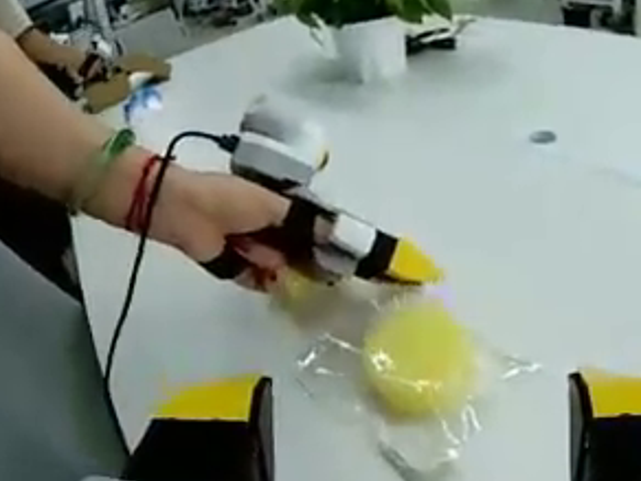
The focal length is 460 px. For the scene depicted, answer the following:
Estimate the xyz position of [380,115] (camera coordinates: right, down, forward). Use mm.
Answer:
(100, -211, 760)

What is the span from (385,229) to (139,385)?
0.305 metres

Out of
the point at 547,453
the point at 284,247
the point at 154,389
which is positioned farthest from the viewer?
the point at 154,389

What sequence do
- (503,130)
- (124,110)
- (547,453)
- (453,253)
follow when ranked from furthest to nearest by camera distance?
(124,110) → (503,130) → (453,253) → (547,453)

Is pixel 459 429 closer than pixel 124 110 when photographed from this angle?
Yes

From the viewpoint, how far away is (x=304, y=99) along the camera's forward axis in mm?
923

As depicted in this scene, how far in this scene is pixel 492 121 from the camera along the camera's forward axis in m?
0.644

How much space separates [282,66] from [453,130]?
2.293ft

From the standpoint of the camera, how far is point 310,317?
0.425m

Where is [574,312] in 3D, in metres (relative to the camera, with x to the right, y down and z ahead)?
(0.203, 0.065, 0.337)

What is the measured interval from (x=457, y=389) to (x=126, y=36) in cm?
307.6

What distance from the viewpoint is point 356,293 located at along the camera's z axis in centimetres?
43.4

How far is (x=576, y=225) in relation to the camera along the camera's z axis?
41.6 centimetres

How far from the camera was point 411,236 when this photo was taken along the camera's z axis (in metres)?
0.481

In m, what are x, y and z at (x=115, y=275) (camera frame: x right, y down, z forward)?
(-0.269, 0.052, 0.564)

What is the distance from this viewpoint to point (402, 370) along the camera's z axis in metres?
0.308

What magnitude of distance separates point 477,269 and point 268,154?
0.216 meters

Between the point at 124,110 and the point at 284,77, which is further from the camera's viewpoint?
the point at 124,110

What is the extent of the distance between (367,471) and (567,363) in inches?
6.52

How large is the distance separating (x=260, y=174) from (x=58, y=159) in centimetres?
15.7

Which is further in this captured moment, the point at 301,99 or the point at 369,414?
the point at 301,99

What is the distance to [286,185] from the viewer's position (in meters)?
0.354

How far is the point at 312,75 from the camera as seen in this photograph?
1.062 metres
